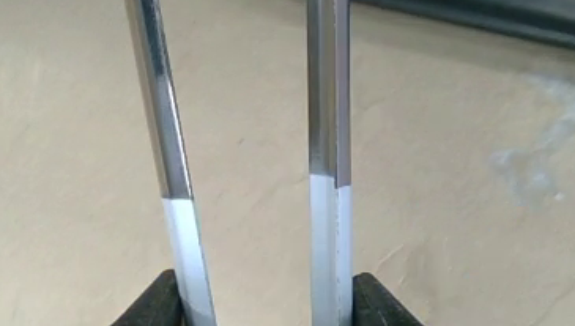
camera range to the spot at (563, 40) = 26.8 cm
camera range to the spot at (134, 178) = 27.5 cm
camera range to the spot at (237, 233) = 27.9 cm
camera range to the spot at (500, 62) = 28.4 cm
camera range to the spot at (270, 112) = 27.8 cm
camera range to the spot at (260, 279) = 28.1 cm
